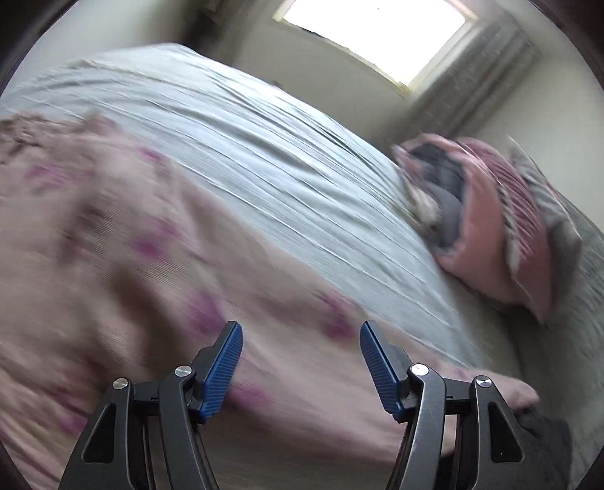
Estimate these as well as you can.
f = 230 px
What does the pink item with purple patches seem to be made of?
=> Soft fabric
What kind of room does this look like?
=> A bedroom
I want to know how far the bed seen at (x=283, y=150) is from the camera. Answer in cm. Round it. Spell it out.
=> Forty-three centimetres.
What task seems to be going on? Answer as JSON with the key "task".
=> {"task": "handling or spreading a blanket on a bed"}
